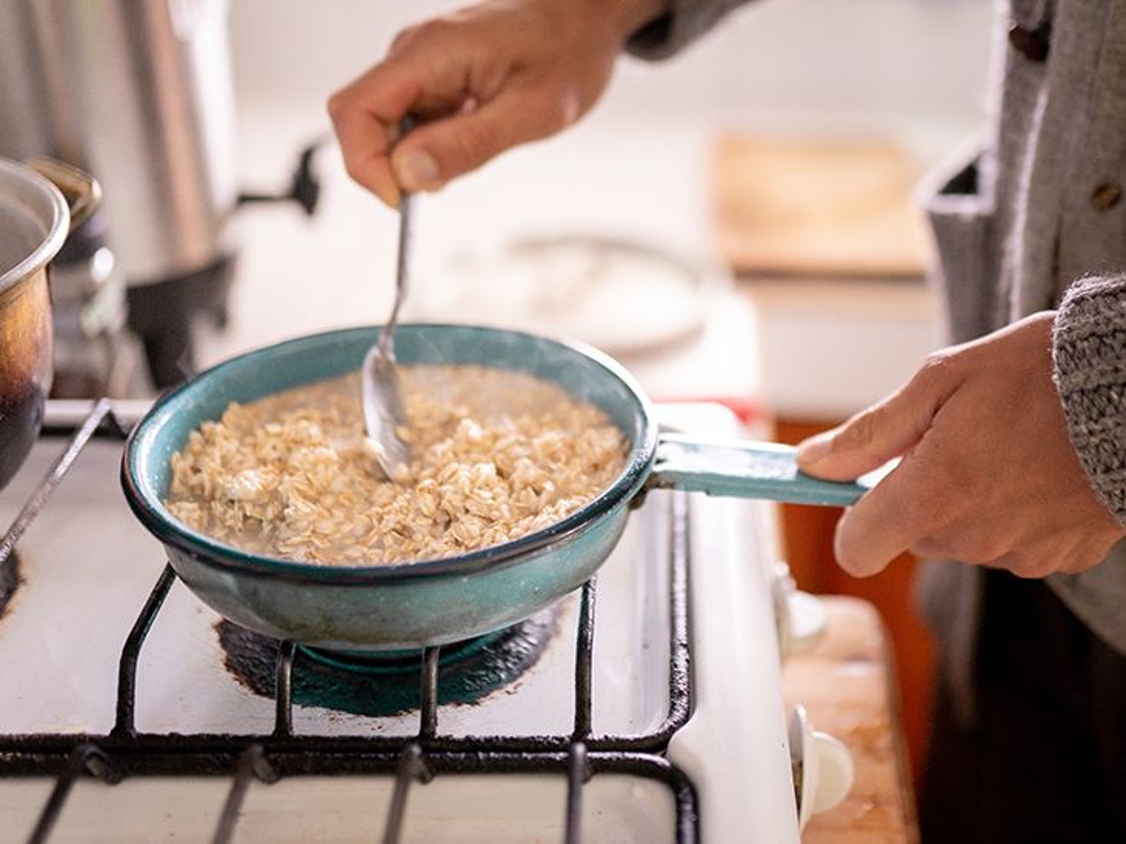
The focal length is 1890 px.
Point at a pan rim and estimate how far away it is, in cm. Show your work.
Pixel: (408, 568)
Opposite edges: (126, 498), (652, 457)
Apparent span = √((652 − 126)² + (498 − 457)²) = 528 px
Real span ≈ 19.2 cm
Depth = focal length × real span / apparent span = 1890 × 19.2 / 528 = 68.7 cm
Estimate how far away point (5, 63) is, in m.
0.983
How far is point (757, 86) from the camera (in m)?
1.860
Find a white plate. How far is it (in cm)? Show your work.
Pixel: (571, 292)
Opposite edges: (414, 286), (703, 299)
Apparent span = √((703 − 414)² + (299 − 286)²) = 289 px
Real span ≈ 21.3 cm
Depth = focal length × real span / apparent span = 1890 × 21.3 / 289 = 139.3 cm
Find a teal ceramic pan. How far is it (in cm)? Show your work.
Pixel: (454, 577)
Opposite edges: (140, 515), (854, 485)
Apparent span = √((854 − 140)² + (515 − 485)²) = 715 px
Real span ≈ 26.7 cm
Depth = focal length × real span / apparent span = 1890 × 26.7 / 715 = 70.6 cm
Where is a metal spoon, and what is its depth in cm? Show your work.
Pixel: (385, 366)
Opposite edges: (385, 474), (406, 120)
Apparent span = √((406 − 385)² + (474 − 120)²) = 355 px
Real span ≈ 15.3 cm
Depth = focal length × real span / apparent span = 1890 × 15.3 / 355 = 81.5 cm
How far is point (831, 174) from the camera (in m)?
1.682
